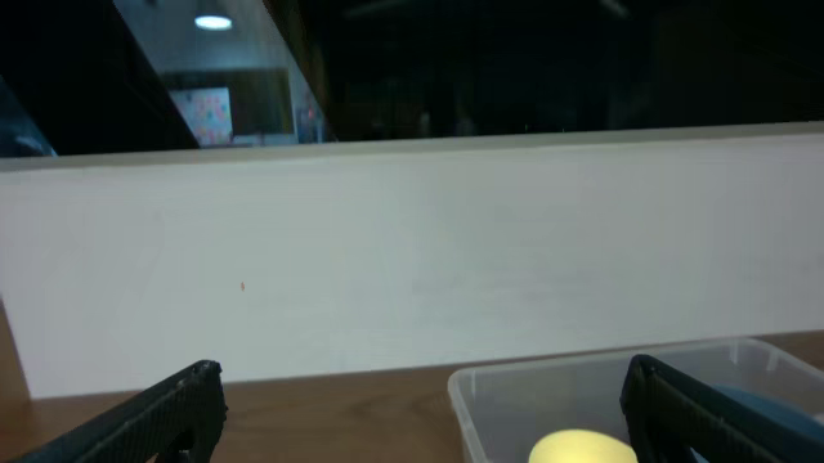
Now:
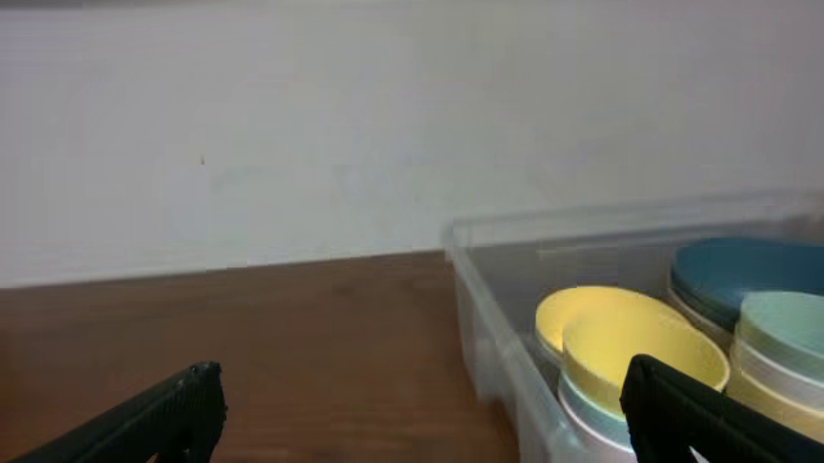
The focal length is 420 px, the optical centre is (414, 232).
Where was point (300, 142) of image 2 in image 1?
[326, 275]
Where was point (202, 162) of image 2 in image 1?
[240, 292]
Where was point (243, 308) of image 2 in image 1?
[271, 429]
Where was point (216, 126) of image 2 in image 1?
[255, 262]
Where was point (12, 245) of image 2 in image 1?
[67, 360]
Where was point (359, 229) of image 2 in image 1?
[374, 349]
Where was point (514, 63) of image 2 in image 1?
[510, 211]
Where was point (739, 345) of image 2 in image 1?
out of view
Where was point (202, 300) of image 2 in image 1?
[233, 419]
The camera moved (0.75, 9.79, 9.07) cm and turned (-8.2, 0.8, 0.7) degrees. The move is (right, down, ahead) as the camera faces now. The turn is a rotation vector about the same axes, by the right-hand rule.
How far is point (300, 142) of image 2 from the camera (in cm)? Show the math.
Match in image 1: (326, 275)
Lens distortion: small
Without the rotation = (326, 275) rotated by (8.2, -0.8, -0.7) degrees = (320, 216)
Disparity in y = 216 - 142 = 74 px
Pixels from centre = 216 - 232 = -16 px
Depth = (focal length · move down - pixels from centre · move ahead) / disparity = (420 · 9.79 - (-16) · 9.07) / 74 = (4111.8 - (-145.12)) / 74 = 4256.92 / 74 = 57.5 cm
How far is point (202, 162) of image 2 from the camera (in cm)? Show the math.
Match in image 1: (240, 292)
Lens distortion: small
Without the rotation = (240, 292) rotated by (8.2, -0.8, -0.7) degrees = (235, 234)
Disparity in y = 234 - 162 = 72 px
Pixels from centre = 234 - 232 = 2 px
Depth = (focal length · move down - pixels from centre · move ahead) / disparity = (420 · 9.79 - 2 · 9.07) / 72 = (4111.8 - 18.14) / 72 = 4093.66 / 72 = 56.9 cm
